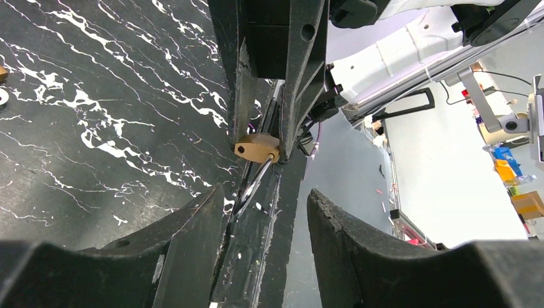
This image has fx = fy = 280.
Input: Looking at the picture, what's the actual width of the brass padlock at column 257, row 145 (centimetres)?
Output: 2.1 centimetres
